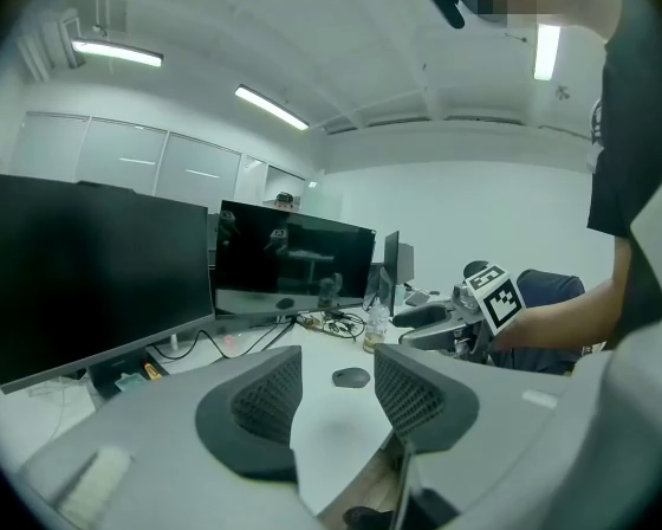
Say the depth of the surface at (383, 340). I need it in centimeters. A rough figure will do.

62 centimeters

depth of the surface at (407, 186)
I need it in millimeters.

2619 millimeters

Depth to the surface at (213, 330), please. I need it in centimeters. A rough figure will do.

56 centimeters

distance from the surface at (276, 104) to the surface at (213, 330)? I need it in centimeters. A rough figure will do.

276 centimeters

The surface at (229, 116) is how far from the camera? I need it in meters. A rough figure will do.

2.15 meters

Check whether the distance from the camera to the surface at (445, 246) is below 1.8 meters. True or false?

False

